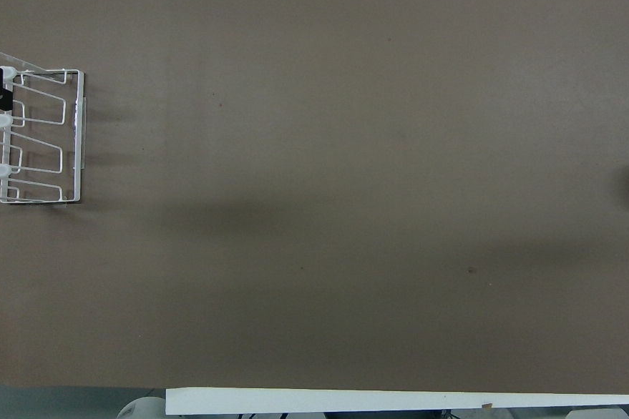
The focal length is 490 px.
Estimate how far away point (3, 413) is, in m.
1.56
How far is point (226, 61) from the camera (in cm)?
87.1
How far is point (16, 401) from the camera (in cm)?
156.5
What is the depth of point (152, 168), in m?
0.84
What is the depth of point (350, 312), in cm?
83.1
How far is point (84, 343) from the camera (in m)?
0.81
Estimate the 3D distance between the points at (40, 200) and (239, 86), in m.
0.39
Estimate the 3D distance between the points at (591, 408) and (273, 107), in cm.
79.9
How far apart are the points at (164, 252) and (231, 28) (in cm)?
41.0
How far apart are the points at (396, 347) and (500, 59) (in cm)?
53.5
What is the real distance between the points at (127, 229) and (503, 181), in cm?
65.4
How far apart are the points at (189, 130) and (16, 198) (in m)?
0.32
